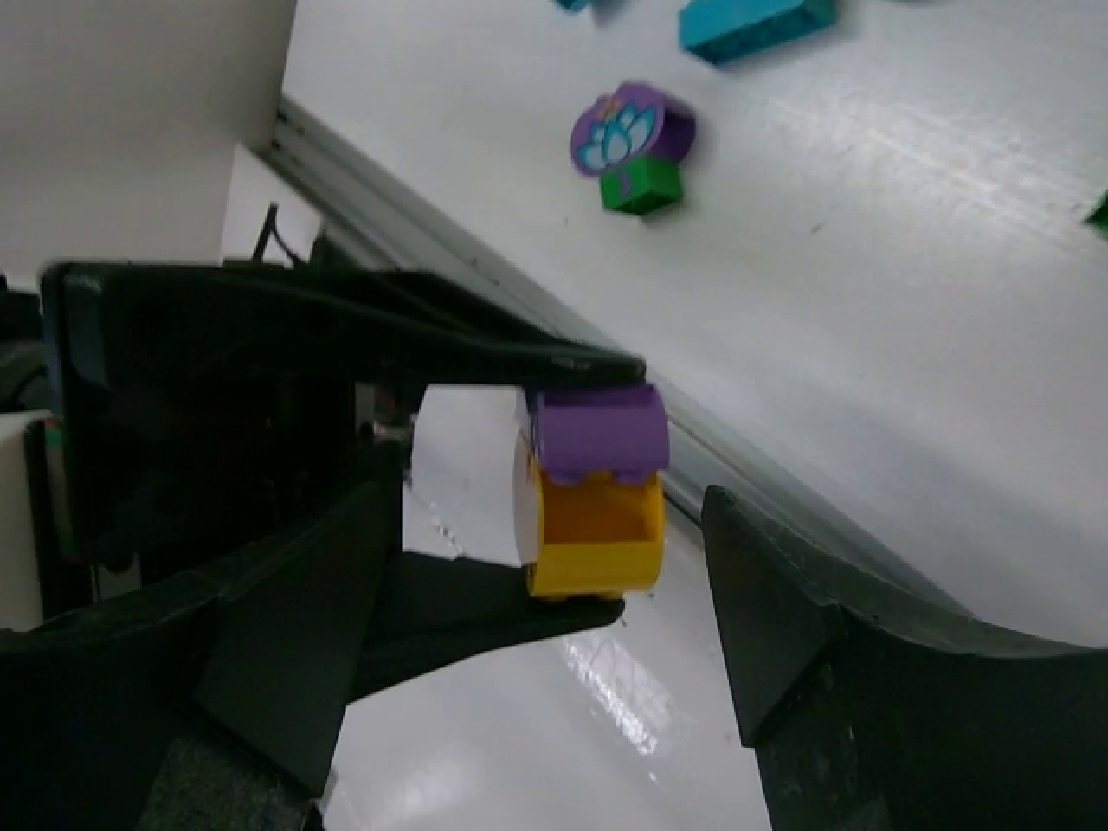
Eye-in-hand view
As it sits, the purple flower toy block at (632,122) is 3.3 centimetres tall.
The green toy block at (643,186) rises 3.2 centimetres from the table.
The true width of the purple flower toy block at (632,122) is 3.9 centimetres.
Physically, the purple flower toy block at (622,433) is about 3.3 centimetres in length.
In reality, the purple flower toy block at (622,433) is 2.0 centimetres wide.
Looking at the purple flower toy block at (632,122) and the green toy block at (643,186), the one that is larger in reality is the purple flower toy block.
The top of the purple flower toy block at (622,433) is 21.0 centimetres above the table.
